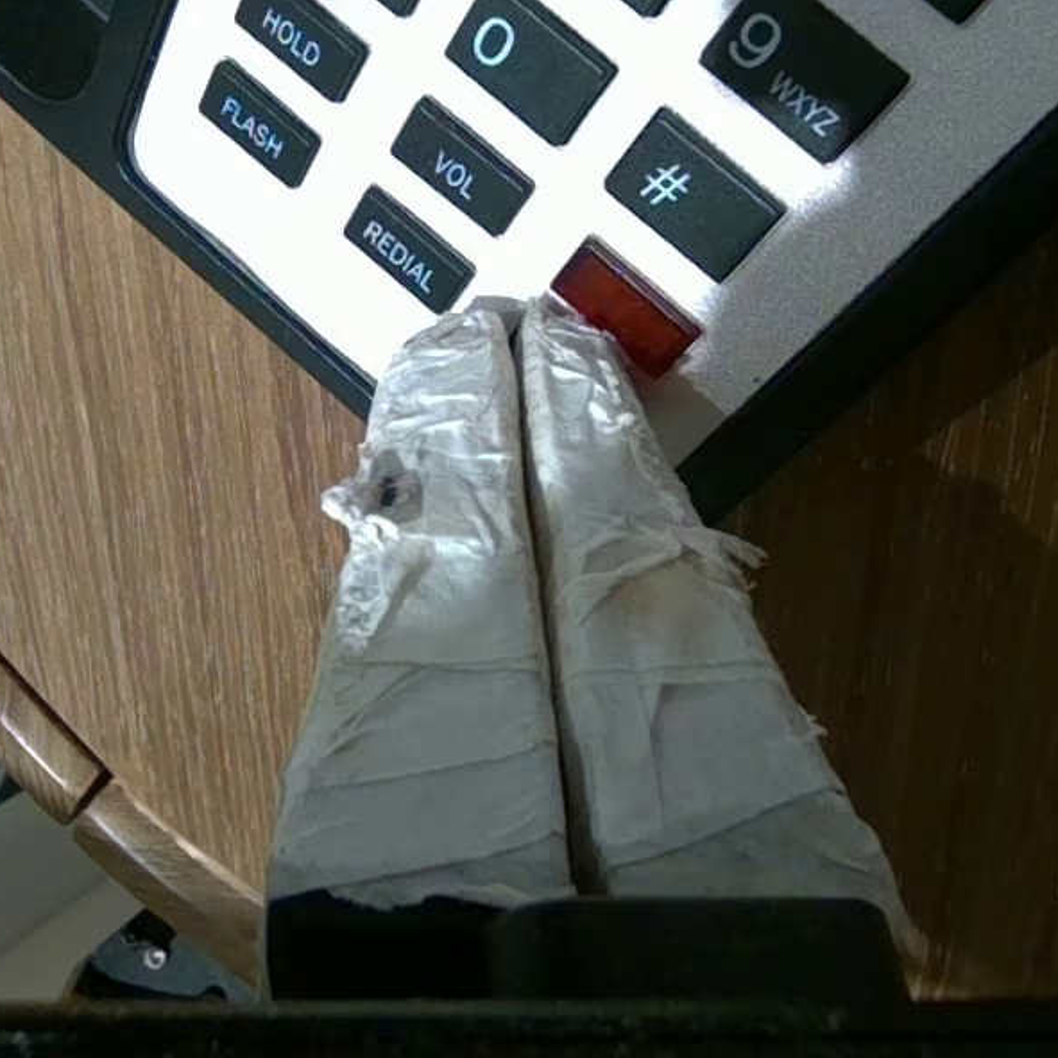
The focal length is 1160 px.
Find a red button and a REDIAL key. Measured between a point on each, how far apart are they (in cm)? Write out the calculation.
Red button: pixel (623, 305), depth ≈ 11.6 cm
REDIAL key: pixel (409, 253), depth ≈ 12.5 cm
Offset across the image ≈ 2.2 cm
Depth offset = 12.5 - 11.6 = 0.9 cm
Total distance = √(offset across the image² + depth offset²) = √(2.2² + 0.9²) = 2.4 cm
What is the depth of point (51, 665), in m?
0.234
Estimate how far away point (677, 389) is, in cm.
11.9
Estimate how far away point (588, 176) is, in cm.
11.1
